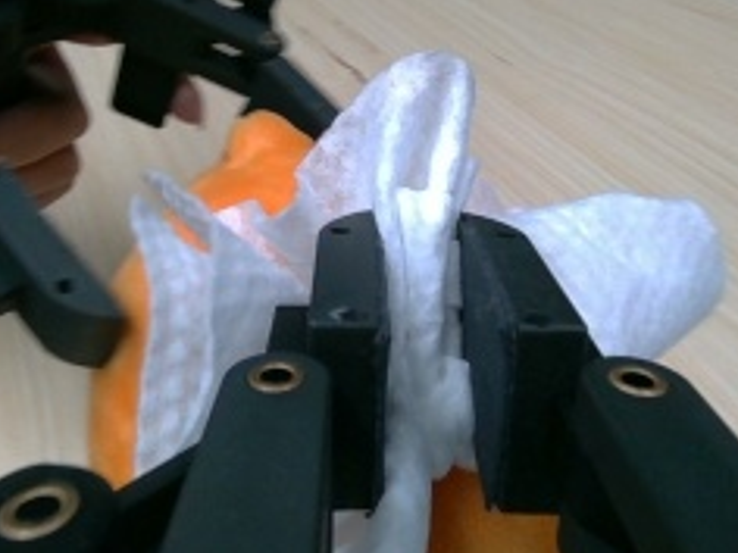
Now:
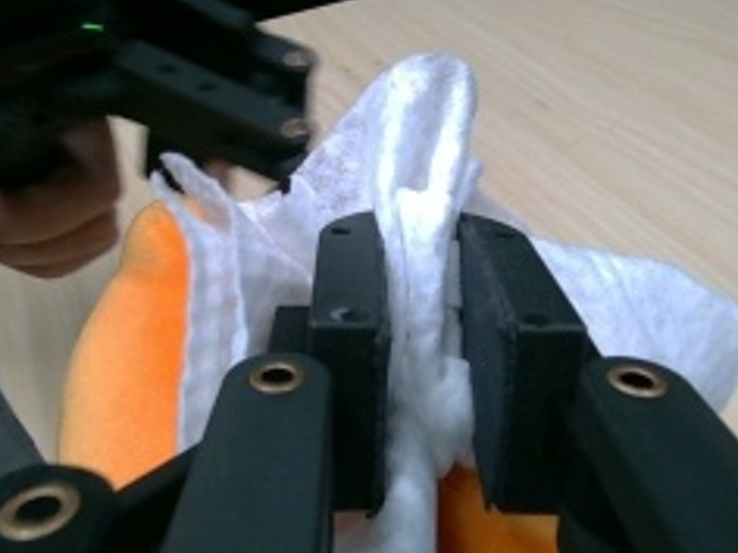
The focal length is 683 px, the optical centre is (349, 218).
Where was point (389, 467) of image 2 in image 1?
moved
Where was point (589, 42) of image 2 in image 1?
out of view
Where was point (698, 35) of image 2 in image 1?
out of view
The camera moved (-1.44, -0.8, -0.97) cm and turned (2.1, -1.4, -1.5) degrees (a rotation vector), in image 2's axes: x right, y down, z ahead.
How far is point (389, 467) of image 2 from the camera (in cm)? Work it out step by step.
Match in image 1: it moved, so can't triangulate
Depth by eye ~ 8.1 cm
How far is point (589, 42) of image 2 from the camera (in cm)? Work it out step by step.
Match in image 1: out of view, so can't triangulate
Depth by eye ~ 48.3 cm
